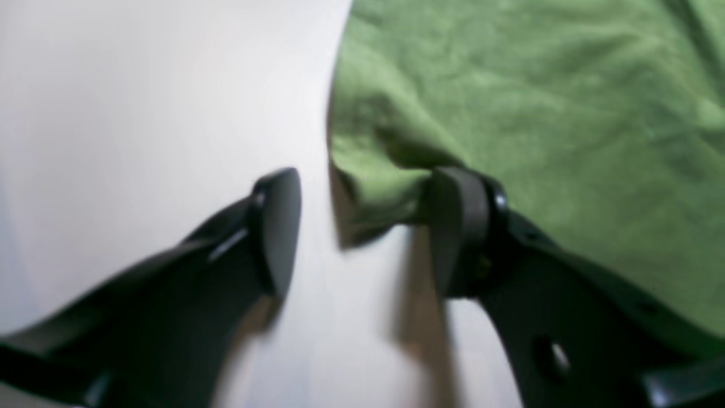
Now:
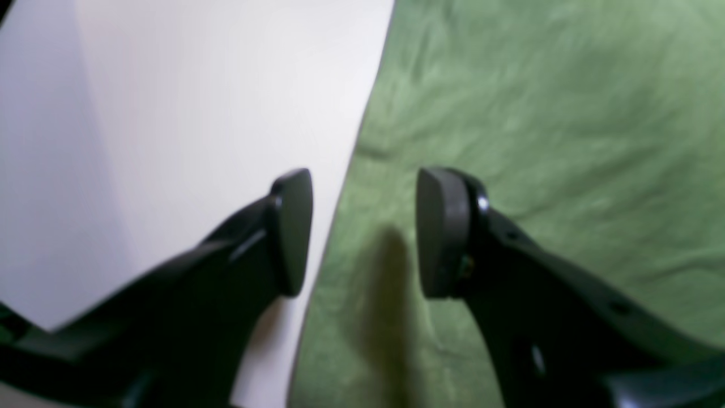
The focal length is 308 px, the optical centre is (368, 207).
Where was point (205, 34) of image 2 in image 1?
out of view
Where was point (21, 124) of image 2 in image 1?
out of view
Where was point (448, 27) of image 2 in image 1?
out of view
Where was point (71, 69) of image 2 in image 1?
out of view
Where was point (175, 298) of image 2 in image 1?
on the gripper
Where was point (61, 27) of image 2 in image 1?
out of view
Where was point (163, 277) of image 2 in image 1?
on the gripper
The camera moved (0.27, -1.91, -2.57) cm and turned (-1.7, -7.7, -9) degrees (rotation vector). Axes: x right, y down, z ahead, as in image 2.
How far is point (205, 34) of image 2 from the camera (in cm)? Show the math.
Same point in image 1: out of view, so can't triangulate
Depth by eye: about 15.4 cm
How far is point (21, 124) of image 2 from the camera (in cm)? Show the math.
Same point in image 1: out of view, so can't triangulate
Depth by eye: about 14.9 cm
